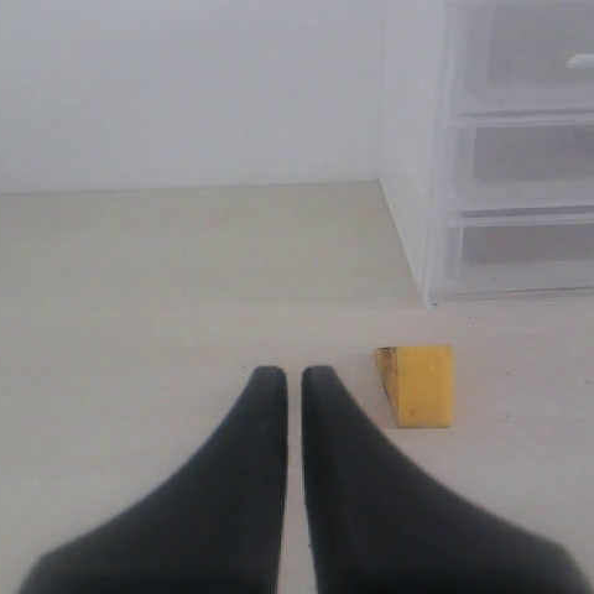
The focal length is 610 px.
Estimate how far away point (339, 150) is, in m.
0.673
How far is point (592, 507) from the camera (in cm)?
31.8
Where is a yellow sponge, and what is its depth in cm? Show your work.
Pixel: (417, 374)
Opposite edges: (413, 347), (416, 427)
Span in the image = √((416 - 413)² + (427 - 347)²) = 80 px
True span ≈ 4.9 cm
Distance = focal length · true span / span in the image = 610 · 4.9 / 80 = 37.4 cm
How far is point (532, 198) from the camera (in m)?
0.441
